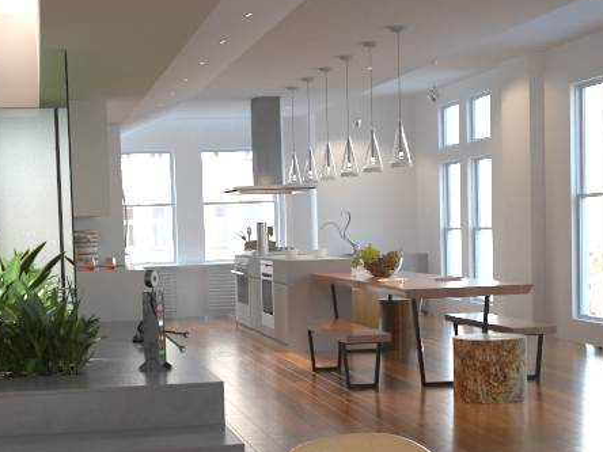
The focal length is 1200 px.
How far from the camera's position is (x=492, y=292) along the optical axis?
814 centimetres

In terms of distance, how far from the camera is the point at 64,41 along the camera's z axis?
705 cm

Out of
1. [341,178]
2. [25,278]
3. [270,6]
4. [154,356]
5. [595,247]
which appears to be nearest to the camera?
[154,356]

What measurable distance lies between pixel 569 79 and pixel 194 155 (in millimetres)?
5783

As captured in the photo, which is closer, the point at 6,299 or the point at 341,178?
the point at 6,299

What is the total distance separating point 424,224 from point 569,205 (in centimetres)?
420

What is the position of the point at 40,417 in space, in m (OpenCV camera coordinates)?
(-1.31, 0.95, 5.90)

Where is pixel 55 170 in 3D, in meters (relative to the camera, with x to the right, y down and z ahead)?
(-2.23, -0.50, 10.82)

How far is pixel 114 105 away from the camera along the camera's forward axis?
1076cm

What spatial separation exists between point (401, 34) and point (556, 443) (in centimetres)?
388

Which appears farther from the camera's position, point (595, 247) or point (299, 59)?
point (595, 247)

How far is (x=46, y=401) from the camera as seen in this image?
5.91m

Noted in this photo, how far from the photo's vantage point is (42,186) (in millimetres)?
10792

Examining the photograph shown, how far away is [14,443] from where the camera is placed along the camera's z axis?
566 centimetres

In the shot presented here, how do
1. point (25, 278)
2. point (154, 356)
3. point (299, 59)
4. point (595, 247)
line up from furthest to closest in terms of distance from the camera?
point (595, 247), point (299, 59), point (25, 278), point (154, 356)

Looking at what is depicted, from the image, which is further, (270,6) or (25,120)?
(25,120)

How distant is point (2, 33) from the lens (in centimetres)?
1064

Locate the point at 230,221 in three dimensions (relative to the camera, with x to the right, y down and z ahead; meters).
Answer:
(-0.93, -0.05, 15.75)

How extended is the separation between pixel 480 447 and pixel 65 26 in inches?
123

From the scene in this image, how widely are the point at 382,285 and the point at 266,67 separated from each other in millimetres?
2791

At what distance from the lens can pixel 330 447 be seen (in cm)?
236

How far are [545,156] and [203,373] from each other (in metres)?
6.19

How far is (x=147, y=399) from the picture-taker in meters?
6.02
